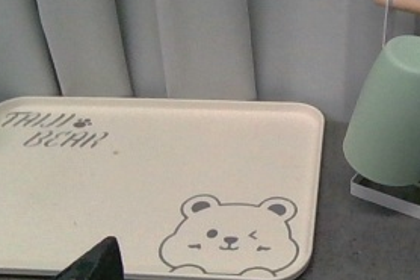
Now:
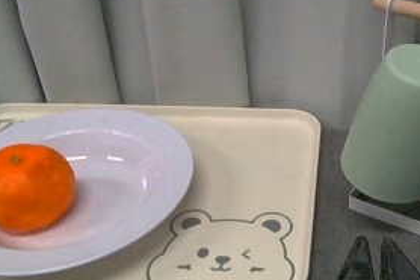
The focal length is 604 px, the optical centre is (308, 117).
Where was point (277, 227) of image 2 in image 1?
[282, 211]
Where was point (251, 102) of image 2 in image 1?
[258, 95]
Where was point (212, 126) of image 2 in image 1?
[220, 118]
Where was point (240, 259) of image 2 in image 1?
[248, 239]
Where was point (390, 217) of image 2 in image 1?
[390, 201]
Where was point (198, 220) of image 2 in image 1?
[208, 204]
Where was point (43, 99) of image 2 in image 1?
[59, 92]
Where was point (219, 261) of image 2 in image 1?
[228, 241]
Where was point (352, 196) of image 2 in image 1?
[354, 182]
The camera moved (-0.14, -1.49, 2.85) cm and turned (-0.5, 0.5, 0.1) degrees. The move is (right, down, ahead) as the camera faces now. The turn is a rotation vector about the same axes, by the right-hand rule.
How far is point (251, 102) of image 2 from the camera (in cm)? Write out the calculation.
Match in image 1: (258, 95)
Lens distortion: small
Without the rotation = (258, 95) rotated by (0.5, -0.5, -0.1) degrees = (253, 90)
Parallax in y = 90 - 102 = -12 px
Pixels from centre = 90 - 117 = -27 px
Depth = (focal length * move down - pixels from centre * move ahead) / parallax = (604 * (-1.49) - (-27) * 2.85) / (-12) = (-899.96 - (-76.95)) / (-12) = -823.01 / (-12) = 68.6 cm
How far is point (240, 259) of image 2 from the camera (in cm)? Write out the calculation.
Match in image 1: (248, 239)
Lens distortion: small
Without the rotation = (248, 239) rotated by (0.5, -0.5, -0.1) degrees = (243, 234)
Parallax in y = 234 - 259 = -25 px
Pixels from centre = 234 - 117 = 117 px
Depth = (focal length * move down - pixels from centre * move ahead) / parallax = (604 * (-1.49) - 117 * 2.85) / (-25) = (-899.96 - 333.45) / (-25) = -1233.41 / (-25) = 49.3 cm
